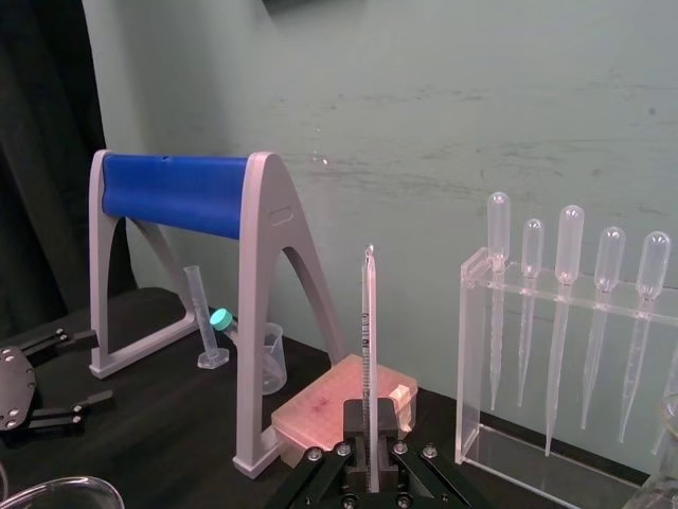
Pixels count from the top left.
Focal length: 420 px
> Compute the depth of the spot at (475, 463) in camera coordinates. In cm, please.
36.4 cm.
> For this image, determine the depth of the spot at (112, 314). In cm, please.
70.9 cm.
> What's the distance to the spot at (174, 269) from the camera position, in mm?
589 mm.
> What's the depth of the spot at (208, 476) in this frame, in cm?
38.2 cm.
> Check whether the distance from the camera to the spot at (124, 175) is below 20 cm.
Nope.
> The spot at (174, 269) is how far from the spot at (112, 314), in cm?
21.1 cm.
